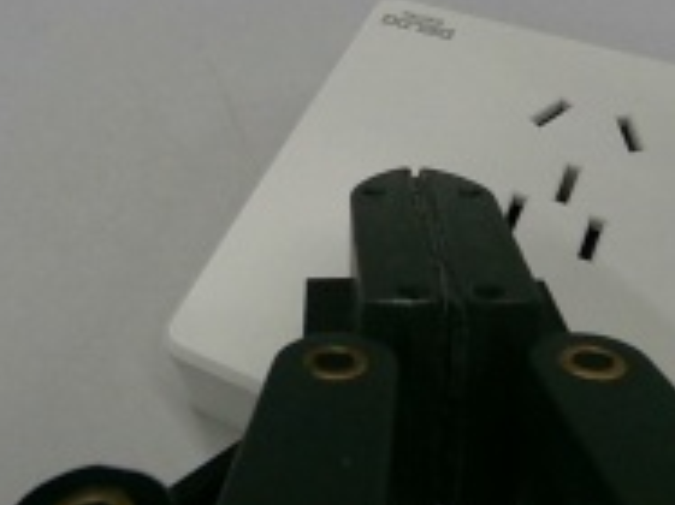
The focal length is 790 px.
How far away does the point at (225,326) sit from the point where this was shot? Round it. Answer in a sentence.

It's 12 cm away.

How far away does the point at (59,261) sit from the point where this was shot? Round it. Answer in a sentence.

It's 16 cm away.

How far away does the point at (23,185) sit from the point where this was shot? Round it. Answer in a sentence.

It's 17 cm away.

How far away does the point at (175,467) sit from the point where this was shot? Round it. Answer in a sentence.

It's 13 cm away.

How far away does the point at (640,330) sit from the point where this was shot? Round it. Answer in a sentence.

It's 11 cm away.

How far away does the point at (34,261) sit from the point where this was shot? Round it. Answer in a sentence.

It's 16 cm away.

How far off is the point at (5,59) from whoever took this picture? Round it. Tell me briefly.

Depth: 19 cm.

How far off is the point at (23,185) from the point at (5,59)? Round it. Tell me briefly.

Roughly 4 cm in a straight line.

